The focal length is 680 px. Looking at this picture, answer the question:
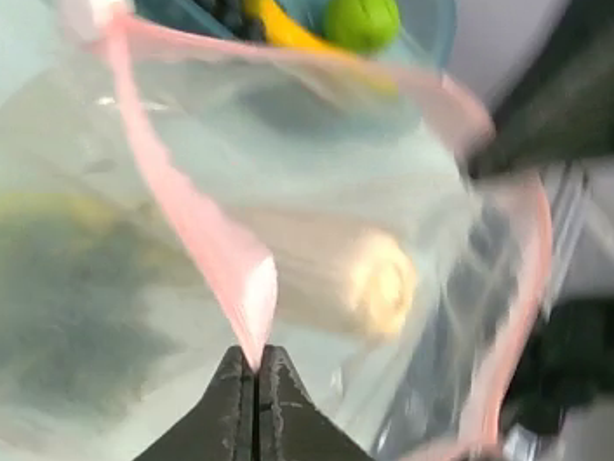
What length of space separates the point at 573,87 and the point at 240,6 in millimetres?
377

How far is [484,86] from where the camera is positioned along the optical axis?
811mm

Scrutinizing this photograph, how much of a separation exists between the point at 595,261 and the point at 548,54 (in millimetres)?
642

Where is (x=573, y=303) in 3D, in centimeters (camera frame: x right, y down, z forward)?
(21.7, 6.0, 56.6)

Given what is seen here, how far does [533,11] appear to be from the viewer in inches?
28.59

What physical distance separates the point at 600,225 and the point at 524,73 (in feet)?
2.19

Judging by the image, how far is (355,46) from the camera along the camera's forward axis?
626 mm

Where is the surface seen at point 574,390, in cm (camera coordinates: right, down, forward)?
(21.6, 12.9, 55.2)

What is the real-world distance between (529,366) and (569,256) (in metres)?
0.24

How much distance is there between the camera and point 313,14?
647mm

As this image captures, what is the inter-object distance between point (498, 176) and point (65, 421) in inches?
11.95

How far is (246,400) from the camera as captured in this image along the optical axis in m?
0.11

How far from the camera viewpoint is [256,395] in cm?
11.4

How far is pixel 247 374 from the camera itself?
0.410 feet

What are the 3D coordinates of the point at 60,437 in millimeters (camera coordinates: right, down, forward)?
(-152, 127, 401)

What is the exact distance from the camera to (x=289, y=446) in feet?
0.29

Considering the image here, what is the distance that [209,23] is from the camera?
0.49m
